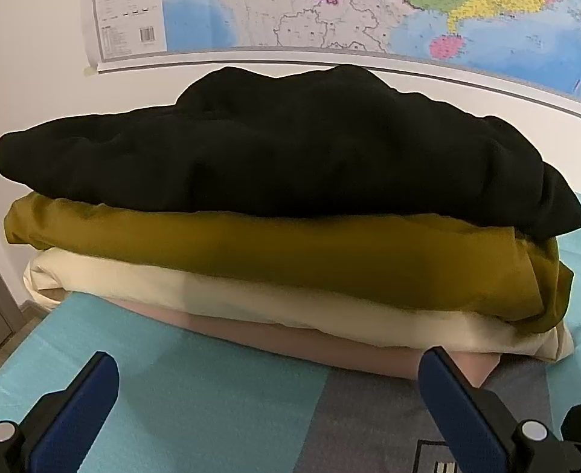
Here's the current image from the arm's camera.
Operator: how far away is the black garment seen at (290, 153) from the camera in this shot
Report lengths in cm. Round it. Digits only.
Robot: 20
Operator: Quick one: depth of the point at (347, 410) in cm? Round it. Digits only.
Robot: 20
Operator: Find the depth of the point at (488, 204). Report lengths in cm. Round it. Digits only.
Robot: 19
Operator: What's the straight distance from the black garment seen at (290, 153) over to the point at (364, 224) in cm? Round it. Digits only.
Robot: 5
Operator: What's the distance to the point at (471, 159) from the camera position in cm? Round it. Digits only.
Robot: 18
Operator: Could you estimate how far the point at (140, 407) is from the camera in cm? Round it. Digits only.
Robot: 20
Operator: How far from the camera would you say the point at (381, 107) is in cm? Round it. Digits only.
Robot: 19
Operator: Estimate how far from the lens the point at (401, 217) is. Report lengths in cm. Round it. Digits only.
Robot: 20
